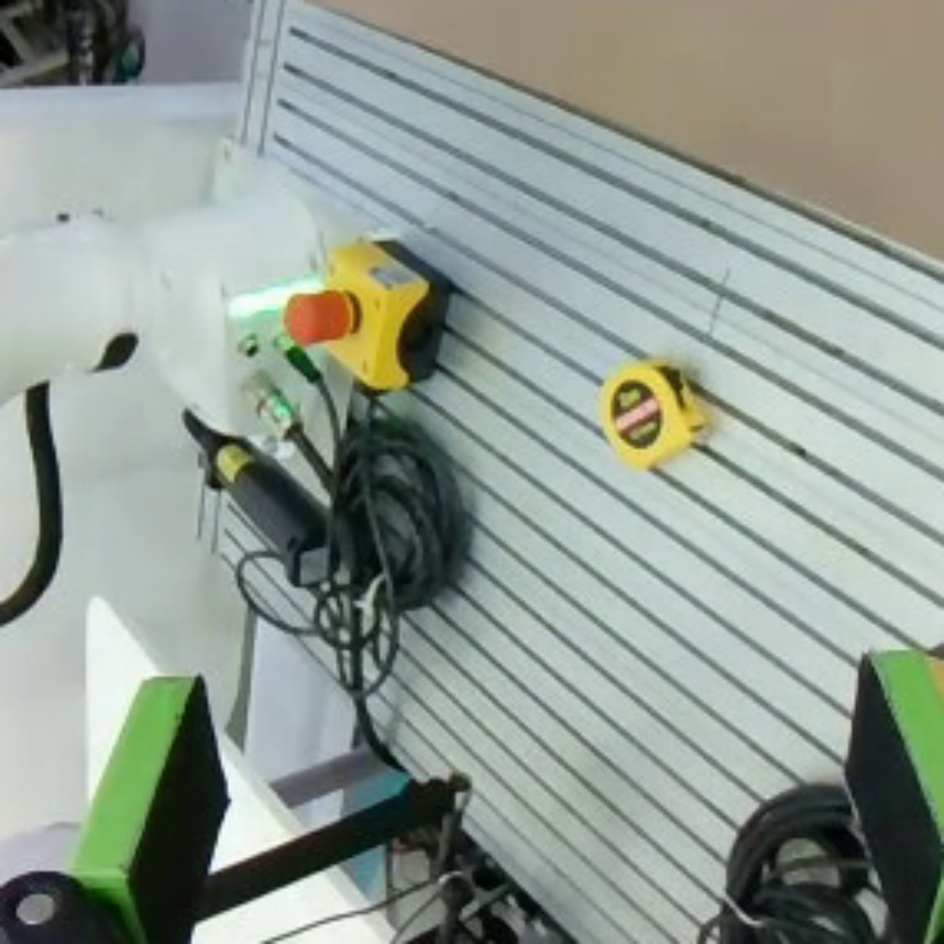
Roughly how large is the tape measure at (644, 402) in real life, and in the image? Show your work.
Actual size ≈ 6.0 cm
Edges: (623, 365), (675, 457)
Size in pixels = √((675 − 623)² + (457 − 365)²) = 106 px
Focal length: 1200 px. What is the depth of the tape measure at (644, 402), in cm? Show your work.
Depth = focal length × actual size / size in pixels = 1200 × 6.0 / 106 = 67.9 cm
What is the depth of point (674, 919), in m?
0.75
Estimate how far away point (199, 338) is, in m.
0.86
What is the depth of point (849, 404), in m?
0.60
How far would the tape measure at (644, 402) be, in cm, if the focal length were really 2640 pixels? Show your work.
Depth = focal length × actual size / size in pixels = 2640 × 6.0 / 106 = 149.4 cm
